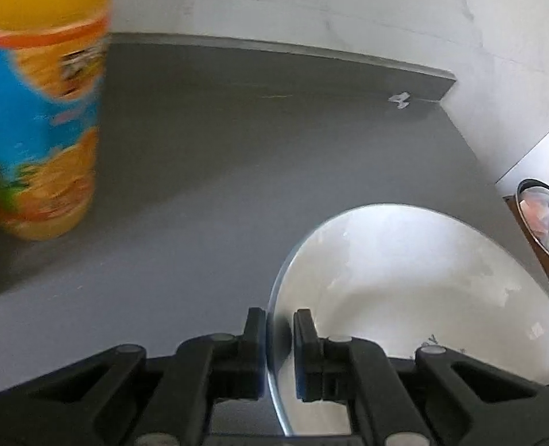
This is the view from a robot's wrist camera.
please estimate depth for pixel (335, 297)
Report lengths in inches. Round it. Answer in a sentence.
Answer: From where the picture was taken, pixel (335, 297) is about 7 inches away.
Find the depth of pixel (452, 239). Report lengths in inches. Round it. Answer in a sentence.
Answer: The picture puts pixel (452, 239) at a depth of 8 inches.
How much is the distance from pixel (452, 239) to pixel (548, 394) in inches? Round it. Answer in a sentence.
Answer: Going straight from pixel (452, 239) to pixel (548, 394) covers 6 inches.
